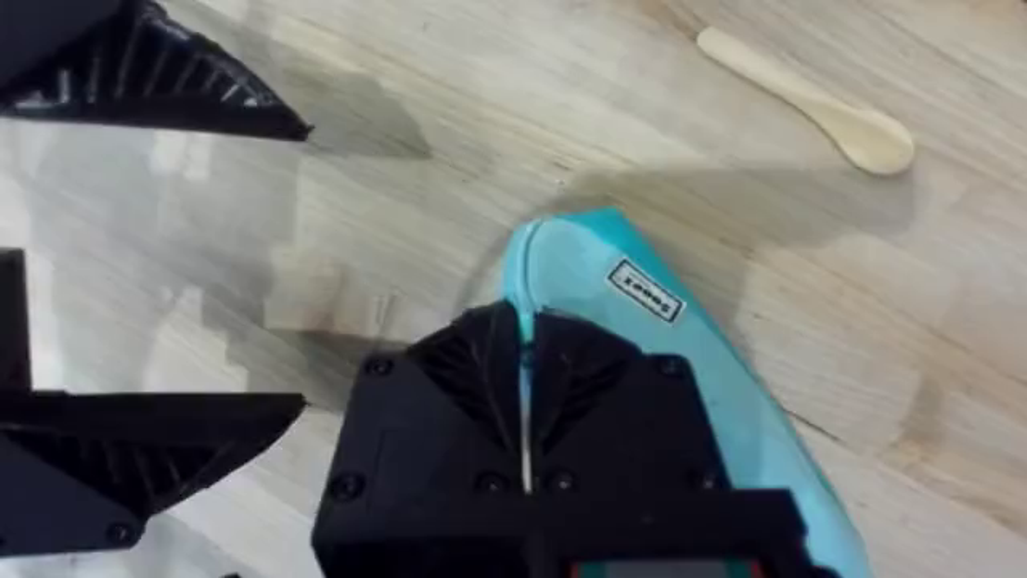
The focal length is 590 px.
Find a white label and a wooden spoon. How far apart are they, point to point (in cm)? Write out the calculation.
White label: pixel (629, 280), depth ≈ 23.5 cm
Wooden spoon: pixel (872, 137), depth ≈ 26.7 cm
Difference across the image ≈ 13.3 cm
Depth difference = 26.7 − 23.5 = 3.2 cm
Distance = √(difference across the image² + depth difference²) = √(13.3² + 3.2²) = 13.7 cm
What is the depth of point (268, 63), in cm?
32.0
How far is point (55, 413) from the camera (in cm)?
18.6
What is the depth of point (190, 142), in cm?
33.0
